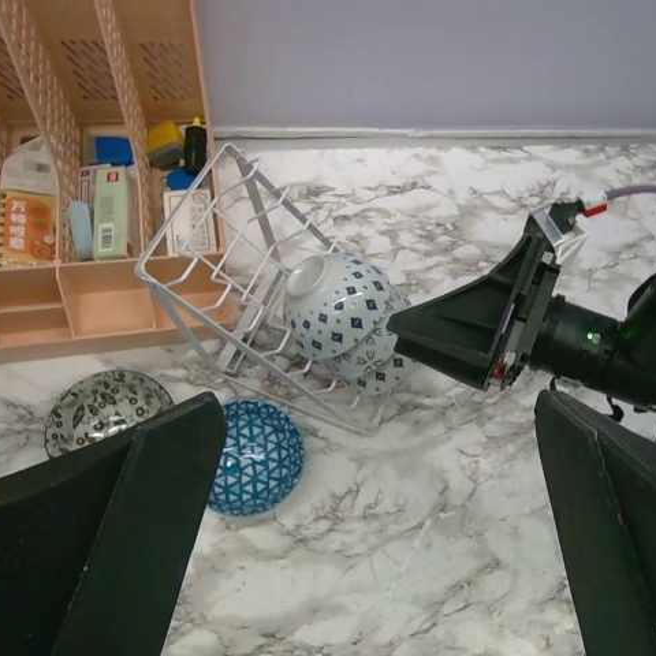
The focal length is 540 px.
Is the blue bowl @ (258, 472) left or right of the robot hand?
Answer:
left
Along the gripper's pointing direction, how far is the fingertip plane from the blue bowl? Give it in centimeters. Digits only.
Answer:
15.5
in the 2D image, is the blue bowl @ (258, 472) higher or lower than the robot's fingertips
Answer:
lower
